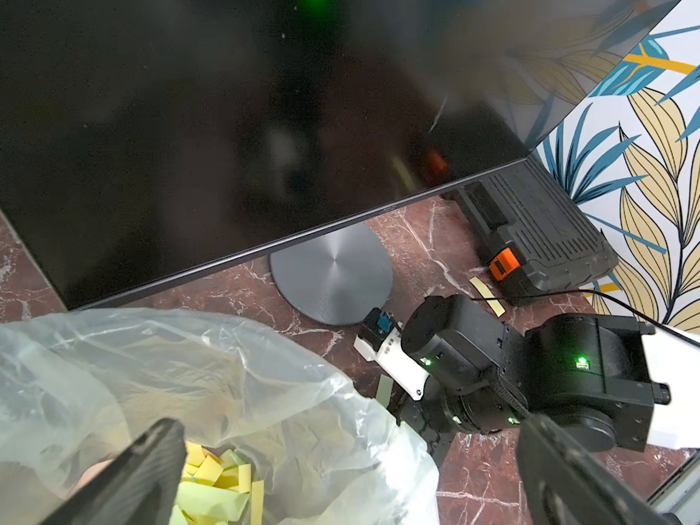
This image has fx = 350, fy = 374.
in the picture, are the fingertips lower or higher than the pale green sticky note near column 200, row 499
Higher
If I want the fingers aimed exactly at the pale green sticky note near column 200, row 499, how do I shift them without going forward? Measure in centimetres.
Left by 12.8 centimeters and down by 23.8 centimeters
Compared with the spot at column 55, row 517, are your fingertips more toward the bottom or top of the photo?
Top
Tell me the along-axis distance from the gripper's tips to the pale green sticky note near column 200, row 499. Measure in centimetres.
About 10.8 centimeters
